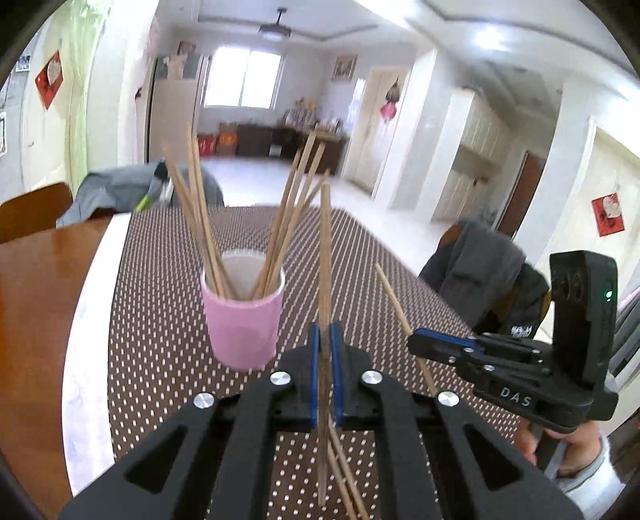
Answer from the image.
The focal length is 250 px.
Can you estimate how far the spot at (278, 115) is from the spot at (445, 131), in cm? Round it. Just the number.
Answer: 316
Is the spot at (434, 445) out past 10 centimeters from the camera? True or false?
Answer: False.
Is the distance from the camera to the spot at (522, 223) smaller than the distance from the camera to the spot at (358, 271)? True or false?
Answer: False.
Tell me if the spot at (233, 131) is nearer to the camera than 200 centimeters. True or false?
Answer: False.
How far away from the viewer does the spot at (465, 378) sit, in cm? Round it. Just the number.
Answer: 14
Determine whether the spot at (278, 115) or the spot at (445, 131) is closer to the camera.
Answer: spot at (445, 131)
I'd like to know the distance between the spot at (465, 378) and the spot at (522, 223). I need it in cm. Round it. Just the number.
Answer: 239
